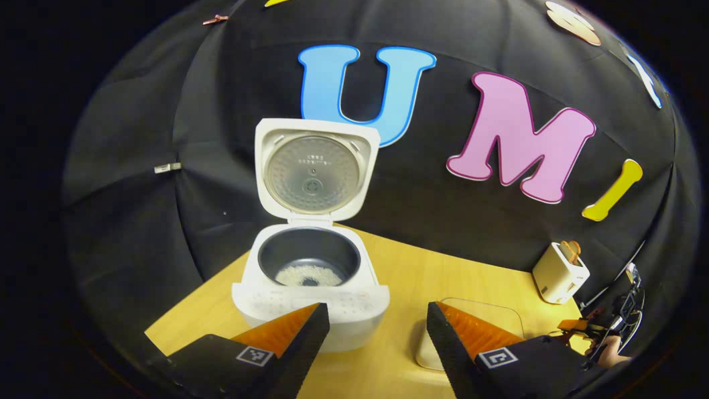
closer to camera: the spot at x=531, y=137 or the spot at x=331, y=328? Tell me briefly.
The spot at x=331, y=328, by the look of it.
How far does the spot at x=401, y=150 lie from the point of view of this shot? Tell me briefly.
497 mm, roughly.
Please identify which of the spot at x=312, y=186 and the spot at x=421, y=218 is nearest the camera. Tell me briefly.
The closer one is the spot at x=312, y=186.
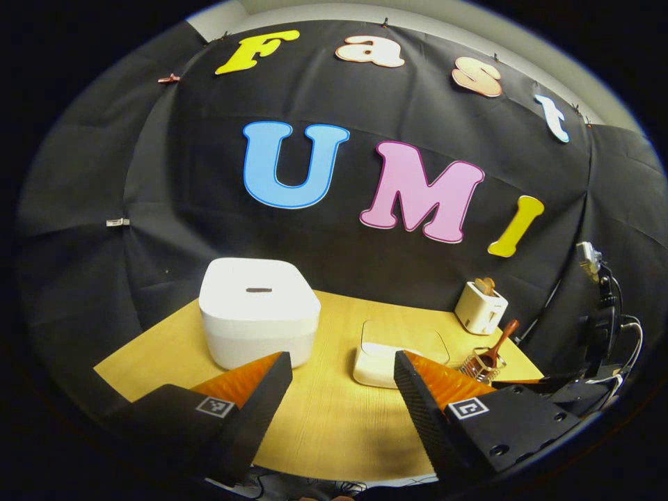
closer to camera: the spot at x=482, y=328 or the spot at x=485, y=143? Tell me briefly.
The spot at x=485, y=143, by the look of it.
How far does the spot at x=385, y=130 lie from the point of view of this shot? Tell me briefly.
550 mm, roughly.
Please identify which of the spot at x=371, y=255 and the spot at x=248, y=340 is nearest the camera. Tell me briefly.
The closer one is the spot at x=248, y=340.
